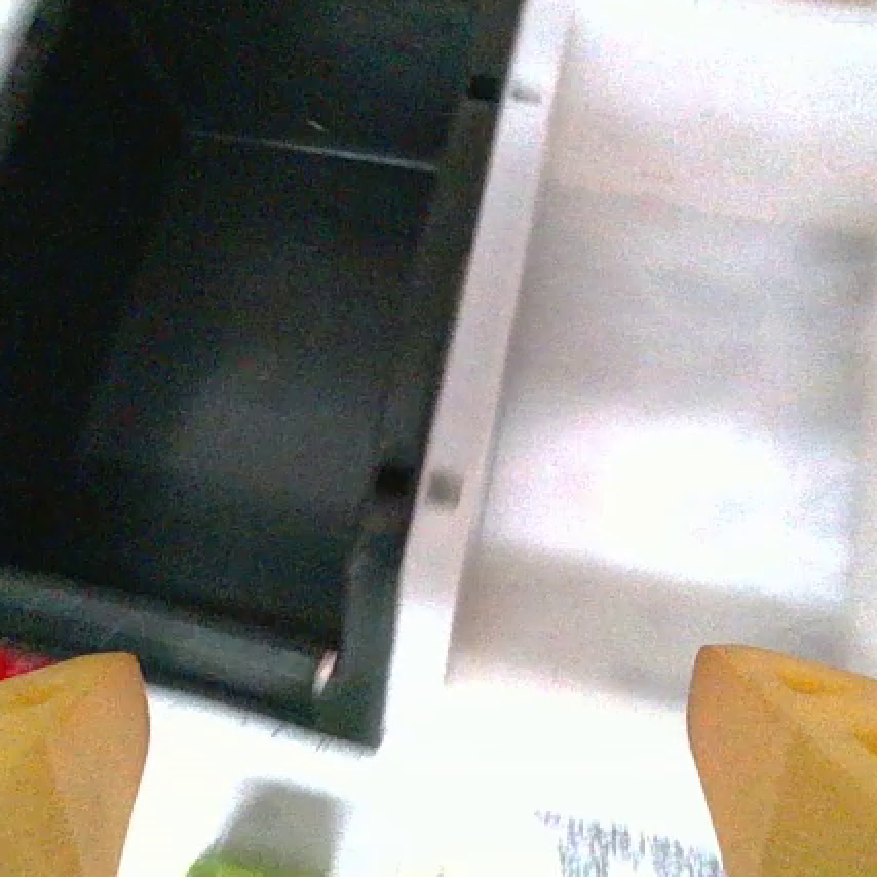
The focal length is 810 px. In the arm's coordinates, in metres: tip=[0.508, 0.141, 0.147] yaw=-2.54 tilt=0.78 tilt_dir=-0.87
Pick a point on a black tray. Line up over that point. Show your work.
Black tray: pixel (144, 420)
Where the gripper would land: (450, 678)
Gap right in the picture ≈ -0.092 m
Gap up in the picture ≈ 0.074 m
Picture right, in the arm's axes = (cos(yaw), sin(yaw)) = (cos(-2.54), sin(-2.54)) = (-0.824, -0.566)
Picture up, in the arm's axes = (-sin(yaw), cos(yaw)) = (0.566, -0.824)
Move = gap right · picture right + gap up · picture up = -0.092 · (-0.824, -0.566) + 0.074 · (0.566, -0.824) = (0.118, -0.009) m
Goal = tip + move = (0.508, 0.141) + (0.118, -0.009) = (0.626, 0.132) m
Distance to move = √(0.118² + (-0.009)²) = 0.118 m
Lined up to begin with (within 0.02 m)? 0.118 ≥ 0.02, so no
